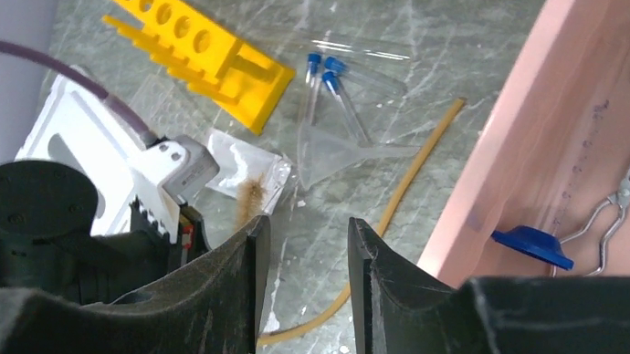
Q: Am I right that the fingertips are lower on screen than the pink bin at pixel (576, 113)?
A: yes
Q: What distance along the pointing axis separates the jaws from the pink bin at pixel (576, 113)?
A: 138 mm
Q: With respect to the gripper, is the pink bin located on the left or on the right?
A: right
